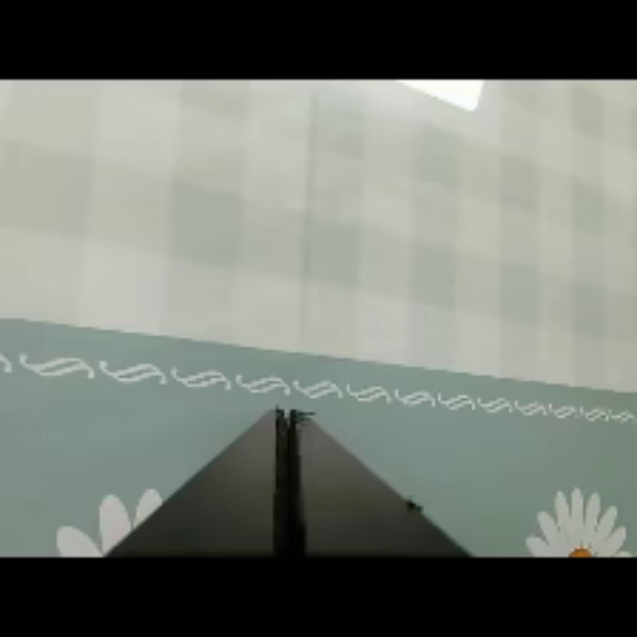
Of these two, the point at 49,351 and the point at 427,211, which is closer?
the point at 49,351

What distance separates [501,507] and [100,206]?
0.301 meters

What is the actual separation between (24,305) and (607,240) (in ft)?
1.369

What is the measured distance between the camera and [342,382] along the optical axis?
14.82 inches

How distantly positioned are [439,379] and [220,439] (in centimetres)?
14.9

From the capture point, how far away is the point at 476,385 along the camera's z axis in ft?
1.412

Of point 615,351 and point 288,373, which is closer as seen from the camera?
point 288,373

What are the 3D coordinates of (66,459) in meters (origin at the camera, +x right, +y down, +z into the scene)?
(-0.100, 0.056, 0.296)

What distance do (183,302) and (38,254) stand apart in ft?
0.228

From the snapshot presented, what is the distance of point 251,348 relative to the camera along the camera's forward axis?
0.348 meters

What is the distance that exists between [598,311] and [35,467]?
0.400m

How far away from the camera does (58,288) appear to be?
0.984 feet

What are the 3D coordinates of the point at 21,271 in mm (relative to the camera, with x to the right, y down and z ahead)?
(-118, -25, 293)

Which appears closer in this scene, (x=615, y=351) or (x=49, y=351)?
(x=49, y=351)

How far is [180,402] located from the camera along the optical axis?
1.069ft

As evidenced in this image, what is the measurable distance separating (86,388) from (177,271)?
70 mm

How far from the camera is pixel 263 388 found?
0.350 meters

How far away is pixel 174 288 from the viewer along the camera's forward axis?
329 mm

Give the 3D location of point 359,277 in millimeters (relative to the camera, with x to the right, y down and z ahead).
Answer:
(36, -30, 389)

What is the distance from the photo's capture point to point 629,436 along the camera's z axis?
507mm

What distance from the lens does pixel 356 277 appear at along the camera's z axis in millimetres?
388
